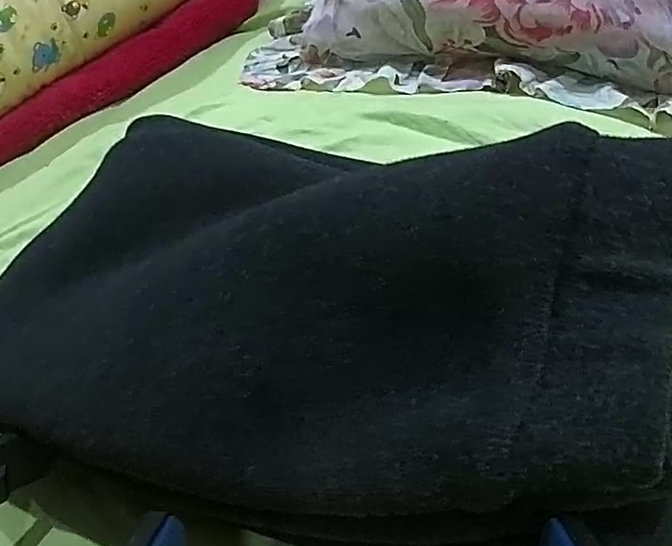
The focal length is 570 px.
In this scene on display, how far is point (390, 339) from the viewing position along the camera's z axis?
13.1 centimetres

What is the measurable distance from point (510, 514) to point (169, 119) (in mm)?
208

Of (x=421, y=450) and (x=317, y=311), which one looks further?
(x=317, y=311)

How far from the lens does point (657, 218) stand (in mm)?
121

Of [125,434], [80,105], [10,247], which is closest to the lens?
[125,434]

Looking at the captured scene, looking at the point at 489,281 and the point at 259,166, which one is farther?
the point at 259,166

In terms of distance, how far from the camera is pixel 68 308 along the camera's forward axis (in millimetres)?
177

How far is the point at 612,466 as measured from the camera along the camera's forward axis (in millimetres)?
96

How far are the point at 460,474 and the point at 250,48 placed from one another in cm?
52.2

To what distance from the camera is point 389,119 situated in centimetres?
34.8

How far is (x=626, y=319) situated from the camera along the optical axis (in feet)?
0.373

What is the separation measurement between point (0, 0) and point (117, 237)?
42.2 cm

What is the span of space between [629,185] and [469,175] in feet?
0.131

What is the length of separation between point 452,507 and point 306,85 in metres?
0.385

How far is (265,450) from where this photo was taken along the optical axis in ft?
0.423

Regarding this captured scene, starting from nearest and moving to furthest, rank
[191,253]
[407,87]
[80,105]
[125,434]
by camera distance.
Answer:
1. [125,434]
2. [191,253]
3. [407,87]
4. [80,105]

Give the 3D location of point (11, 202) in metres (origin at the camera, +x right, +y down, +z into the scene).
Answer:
(-0.256, -0.065, 0.401)

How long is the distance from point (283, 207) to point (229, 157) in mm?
63

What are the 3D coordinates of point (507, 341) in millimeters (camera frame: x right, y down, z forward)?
(38, 15, 122)

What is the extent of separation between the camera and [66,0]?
0.475m

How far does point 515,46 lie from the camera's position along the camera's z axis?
0.355 metres

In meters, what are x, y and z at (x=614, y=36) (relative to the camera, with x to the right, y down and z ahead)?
(0.170, -0.155, 0.308)

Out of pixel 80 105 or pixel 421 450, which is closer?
pixel 421 450
